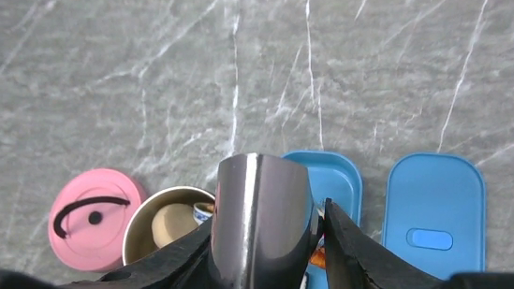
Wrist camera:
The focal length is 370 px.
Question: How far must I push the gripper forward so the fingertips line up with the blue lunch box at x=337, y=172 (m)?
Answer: about 0.181 m

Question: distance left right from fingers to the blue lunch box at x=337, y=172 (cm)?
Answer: 5.2 cm right

